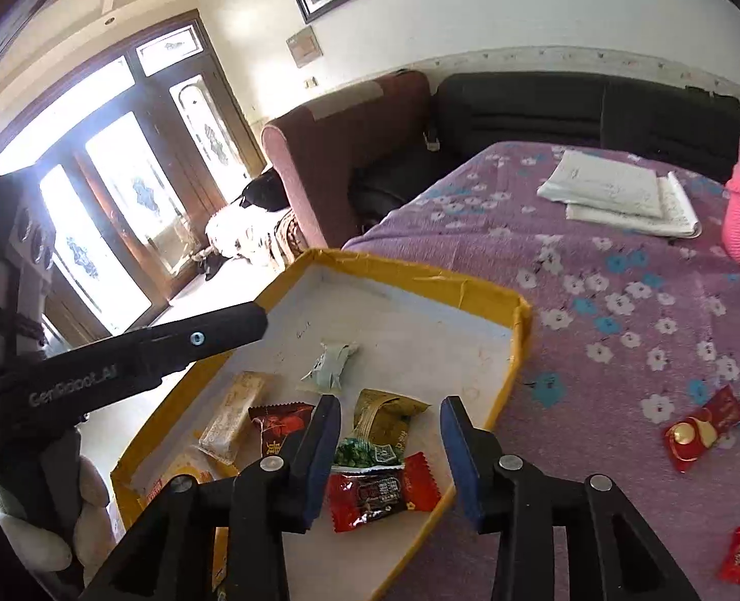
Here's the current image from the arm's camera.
### Determine the distance from the point at 553,204 to the flowered bench seen at 635,258. Give it in inches.
5.7 inches

### Find which of the pale crumpled wrapper seen at 331,362 and the point at 364,562 lies farther from the camera.
the pale crumpled wrapper seen at 331,362

### the point at 155,322 further than 150 inches from cam
Reply YES or NO.
NO

